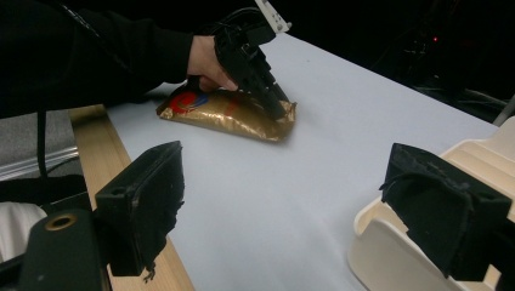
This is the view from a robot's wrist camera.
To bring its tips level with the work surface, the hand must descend fifteen centimetres.
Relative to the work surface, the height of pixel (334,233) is zero centimetres.
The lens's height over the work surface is twenty-three centimetres.
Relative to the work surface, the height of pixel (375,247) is six centimetres.
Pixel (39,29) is thirteen centimetres above the work surface.
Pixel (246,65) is nine centimetres above the work surface.
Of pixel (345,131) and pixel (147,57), pixel (345,131) is lower.
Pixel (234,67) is nine centimetres above the work surface.
